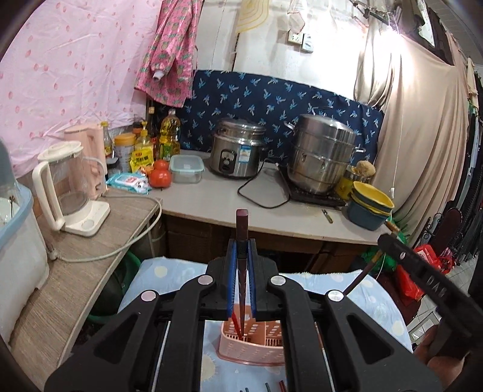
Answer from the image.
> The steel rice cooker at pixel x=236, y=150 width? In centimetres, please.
It measures about 22.3 cm.
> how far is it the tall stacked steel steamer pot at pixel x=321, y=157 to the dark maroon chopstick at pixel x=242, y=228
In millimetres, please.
Around 679 mm, point to point.
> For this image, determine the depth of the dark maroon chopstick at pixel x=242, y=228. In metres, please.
I'd estimate 0.111 m.
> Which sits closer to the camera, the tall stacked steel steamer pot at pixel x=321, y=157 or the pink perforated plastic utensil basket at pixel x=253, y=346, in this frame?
The pink perforated plastic utensil basket, by the look of it.
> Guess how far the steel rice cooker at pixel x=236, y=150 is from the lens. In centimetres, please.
The camera is 78.4 cm from the steel rice cooker at pixel x=236, y=150.
